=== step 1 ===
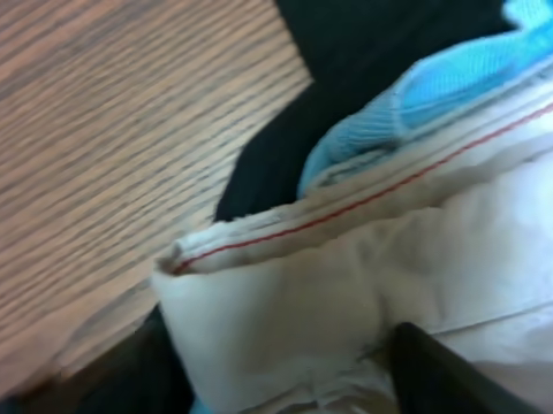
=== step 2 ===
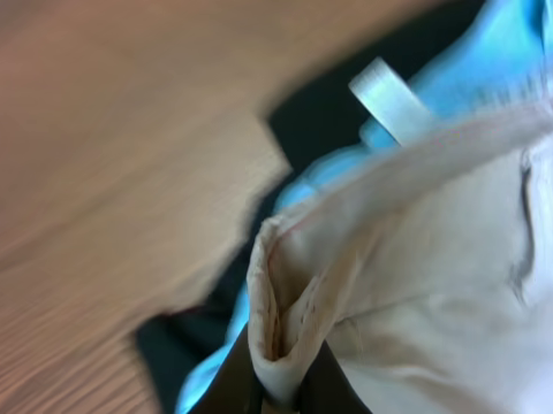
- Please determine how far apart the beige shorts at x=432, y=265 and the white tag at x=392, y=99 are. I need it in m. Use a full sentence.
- The segment joining the beige shorts at x=432, y=265 and the white tag at x=392, y=99 has a length of 0.098 metres.
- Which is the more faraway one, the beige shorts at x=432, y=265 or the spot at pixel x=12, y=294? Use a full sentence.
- When the beige shorts at x=432, y=265 and the spot at pixel x=12, y=294 are compared by camera distance, the farther is the spot at pixel x=12, y=294.
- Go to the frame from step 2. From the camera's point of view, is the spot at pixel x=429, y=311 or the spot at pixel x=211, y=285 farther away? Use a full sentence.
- Of the spot at pixel x=211, y=285 and the spot at pixel x=429, y=311, the one with the larger depth is the spot at pixel x=211, y=285.
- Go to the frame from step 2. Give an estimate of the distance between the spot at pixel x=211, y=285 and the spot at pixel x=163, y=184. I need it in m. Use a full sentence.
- The distance of the spot at pixel x=211, y=285 from the spot at pixel x=163, y=184 is about 0.080 metres.
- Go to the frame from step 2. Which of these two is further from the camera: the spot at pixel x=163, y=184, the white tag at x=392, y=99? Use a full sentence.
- Ranking the spot at pixel x=163, y=184 and the white tag at x=392, y=99 by depth, the farther comes out as the spot at pixel x=163, y=184.
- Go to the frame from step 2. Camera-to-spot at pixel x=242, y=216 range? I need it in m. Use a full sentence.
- From the lens, the spot at pixel x=242, y=216 is about 0.263 metres away.
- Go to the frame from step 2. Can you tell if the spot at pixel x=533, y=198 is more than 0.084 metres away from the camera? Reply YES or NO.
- YES
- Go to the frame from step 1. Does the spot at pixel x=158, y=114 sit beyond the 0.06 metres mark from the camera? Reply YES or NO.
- YES
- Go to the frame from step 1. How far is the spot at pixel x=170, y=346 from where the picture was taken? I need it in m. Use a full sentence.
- From where the picture was taken, the spot at pixel x=170, y=346 is about 0.094 metres away.
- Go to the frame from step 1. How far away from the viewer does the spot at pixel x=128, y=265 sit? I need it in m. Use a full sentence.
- The photo places the spot at pixel x=128, y=265 at a depth of 0.134 metres.
